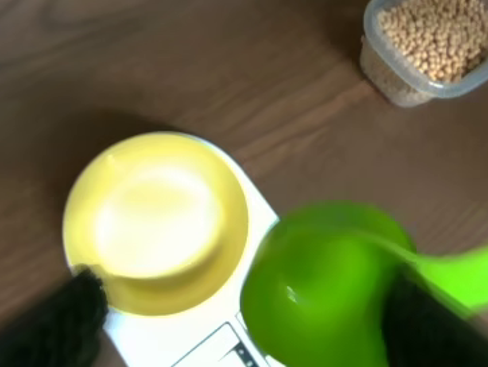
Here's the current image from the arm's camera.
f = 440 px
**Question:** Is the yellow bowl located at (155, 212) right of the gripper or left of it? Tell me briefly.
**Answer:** Looks like left.

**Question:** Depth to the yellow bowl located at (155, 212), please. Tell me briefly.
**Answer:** Estimated at 323 millimetres.

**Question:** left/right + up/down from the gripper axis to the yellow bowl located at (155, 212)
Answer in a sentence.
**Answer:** The gripper should go 67 millimetres left and 118 millimetres down.

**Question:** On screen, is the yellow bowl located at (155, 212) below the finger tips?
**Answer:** No.

